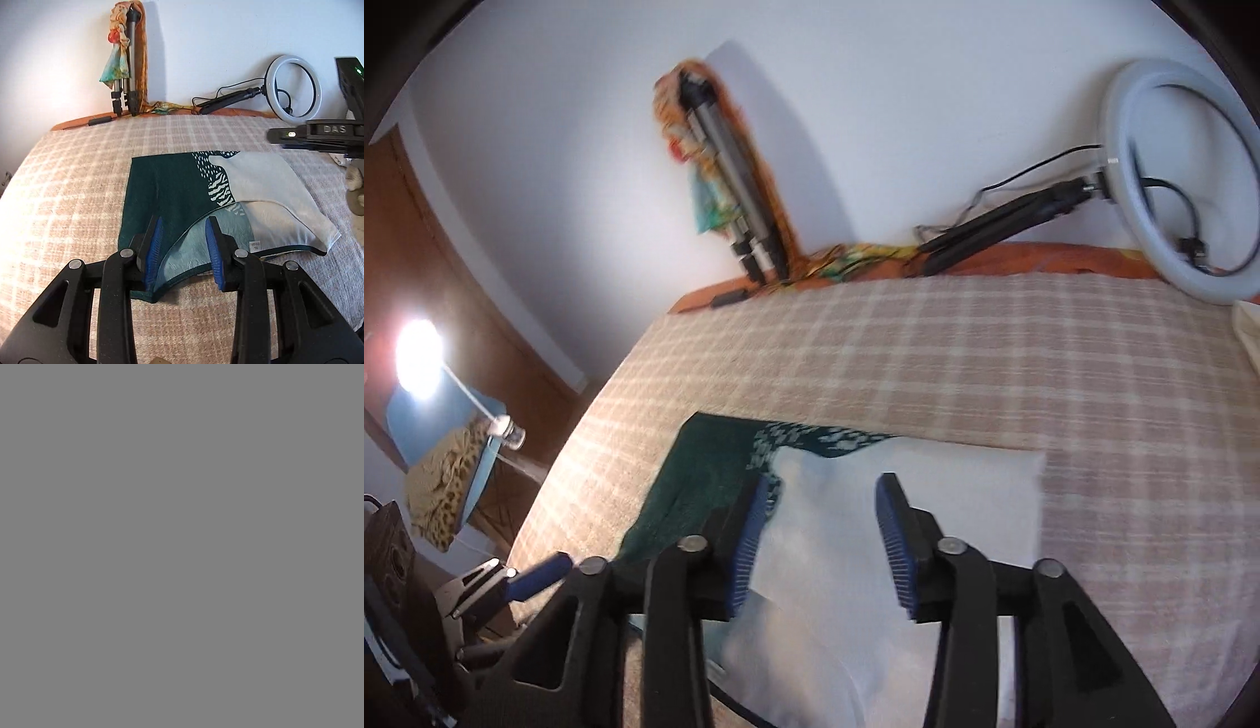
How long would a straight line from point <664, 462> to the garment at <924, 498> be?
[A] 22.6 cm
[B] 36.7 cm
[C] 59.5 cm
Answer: [A]
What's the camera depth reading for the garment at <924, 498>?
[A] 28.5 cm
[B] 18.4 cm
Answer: [B]
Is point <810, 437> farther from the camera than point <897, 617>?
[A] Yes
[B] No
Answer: [A]
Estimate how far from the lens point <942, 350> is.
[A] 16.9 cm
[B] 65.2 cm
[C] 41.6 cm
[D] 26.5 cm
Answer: [D]
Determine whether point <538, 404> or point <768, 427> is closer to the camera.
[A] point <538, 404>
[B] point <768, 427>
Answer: [B]
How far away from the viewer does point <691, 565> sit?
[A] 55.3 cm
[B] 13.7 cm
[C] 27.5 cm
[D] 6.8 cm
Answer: [D]
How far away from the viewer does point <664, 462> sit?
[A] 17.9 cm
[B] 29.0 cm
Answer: [B]
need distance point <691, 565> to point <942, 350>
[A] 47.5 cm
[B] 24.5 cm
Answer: [B]
